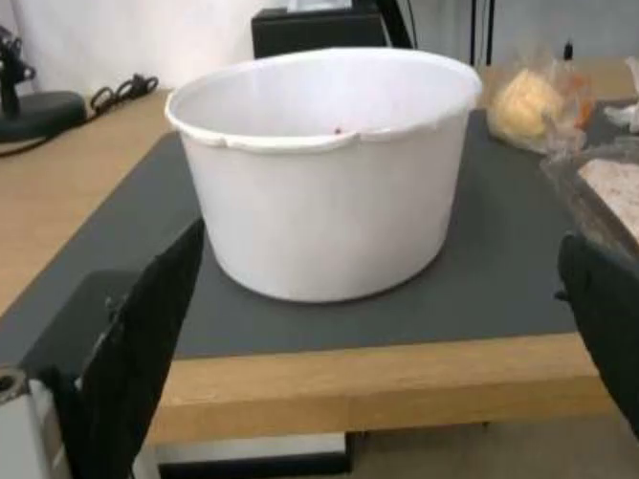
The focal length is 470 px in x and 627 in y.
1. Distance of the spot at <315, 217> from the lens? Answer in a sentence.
The spot at <315, 217> has a depth from the camera of 10.6 in.
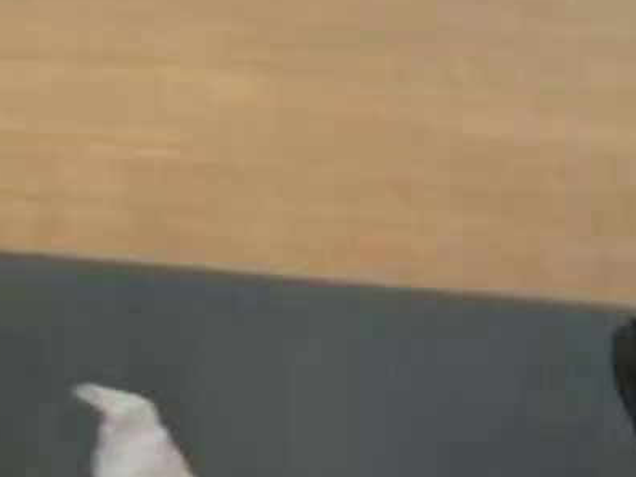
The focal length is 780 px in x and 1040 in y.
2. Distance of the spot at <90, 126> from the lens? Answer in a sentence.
The spot at <90, 126> has a depth from the camera of 10.7 in.
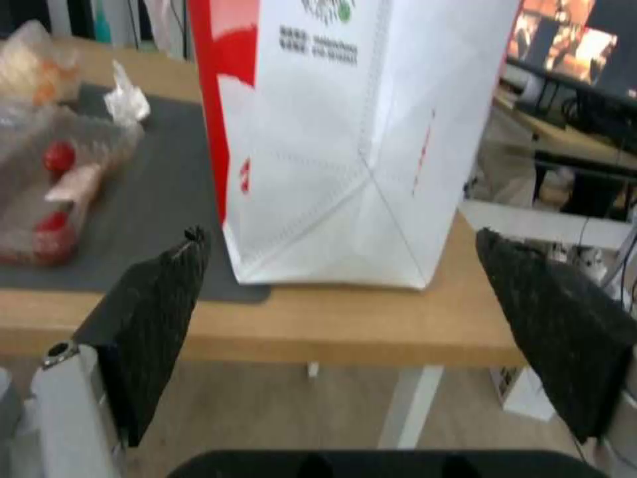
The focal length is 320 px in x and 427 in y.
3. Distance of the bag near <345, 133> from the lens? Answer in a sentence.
The bag near <345, 133> has a depth from the camera of 10.5 in.
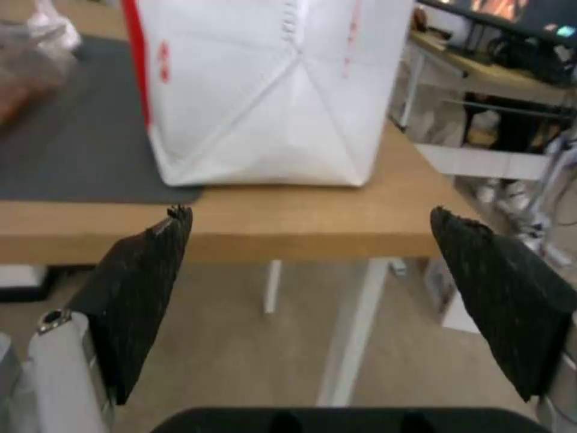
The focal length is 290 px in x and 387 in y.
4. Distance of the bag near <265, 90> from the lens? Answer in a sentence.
The bag near <265, 90> has a depth from the camera of 9.9 in.
